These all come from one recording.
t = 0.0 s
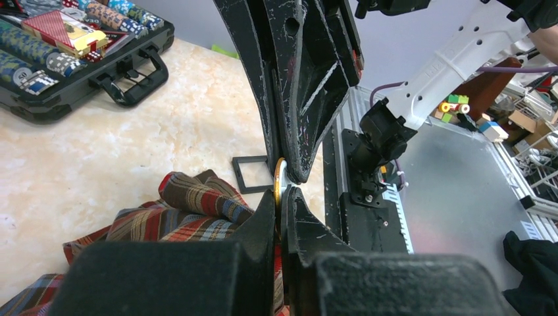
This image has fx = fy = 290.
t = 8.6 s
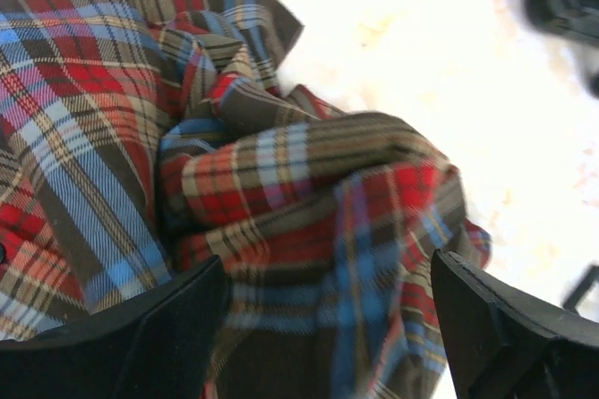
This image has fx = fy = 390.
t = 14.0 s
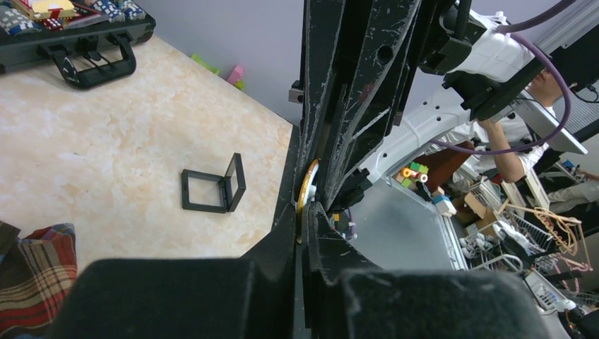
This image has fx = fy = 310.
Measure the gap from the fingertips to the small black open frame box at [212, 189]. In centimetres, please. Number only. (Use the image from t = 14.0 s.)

38.7

